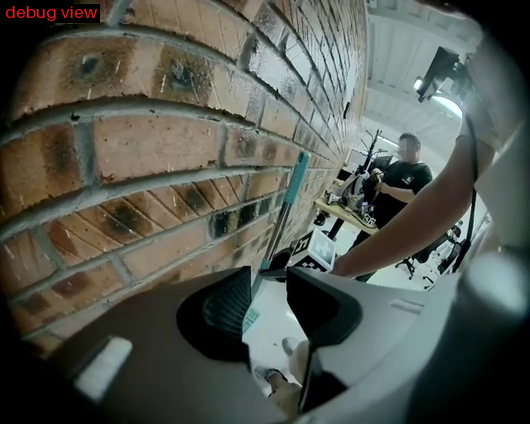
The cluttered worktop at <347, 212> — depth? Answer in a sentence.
The depth of the cluttered worktop at <347, 212> is 950 millimeters.

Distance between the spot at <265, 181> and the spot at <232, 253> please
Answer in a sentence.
The 3D distance between the spot at <265, 181> and the spot at <232, 253> comes to 179 millimeters.

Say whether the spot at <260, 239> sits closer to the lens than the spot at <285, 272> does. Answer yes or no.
no

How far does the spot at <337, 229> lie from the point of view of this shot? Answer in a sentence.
From where the picture was taken, the spot at <337, 229> is about 1215 millimeters away.

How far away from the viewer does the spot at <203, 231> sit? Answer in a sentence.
The distance from the camera to the spot at <203, 231> is 171 millimeters.

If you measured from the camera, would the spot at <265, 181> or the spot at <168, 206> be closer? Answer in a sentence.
From the camera's viewpoint, the closer of the spot at <265, 181> and the spot at <168, 206> is the spot at <168, 206>.

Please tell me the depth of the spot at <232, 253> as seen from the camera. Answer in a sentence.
The spot at <232, 253> lies at roughly 272 millimeters from the camera.

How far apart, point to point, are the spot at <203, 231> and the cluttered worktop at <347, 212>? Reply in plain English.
Straight-line distance, the spot at <203, 231> to the cluttered worktop at <347, 212>: 1105 millimeters.

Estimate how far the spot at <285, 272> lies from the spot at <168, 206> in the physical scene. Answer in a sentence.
The spot at <285, 272> lies at a distance from the spot at <168, 206> of about 263 millimeters.

